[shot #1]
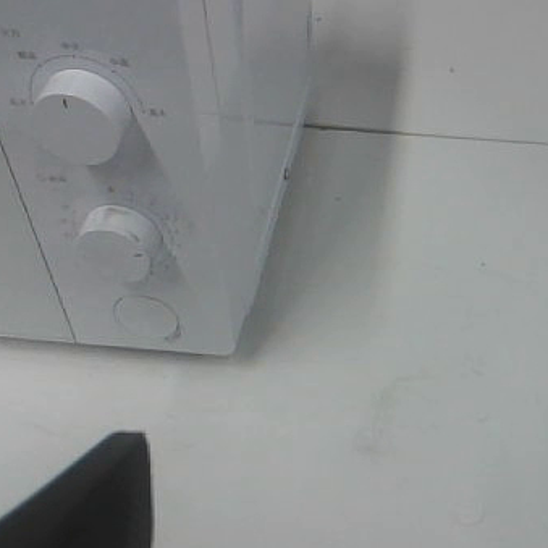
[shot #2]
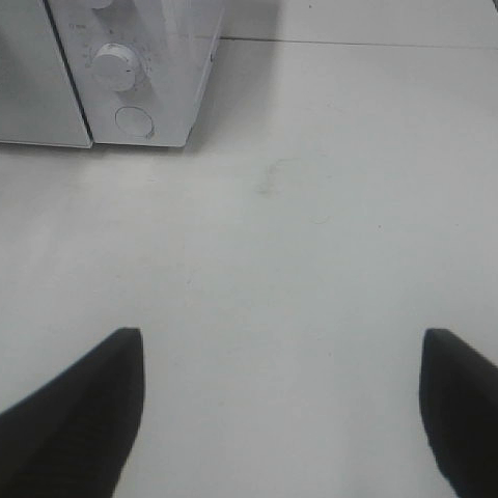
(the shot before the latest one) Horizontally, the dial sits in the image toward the left.
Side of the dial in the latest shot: left.
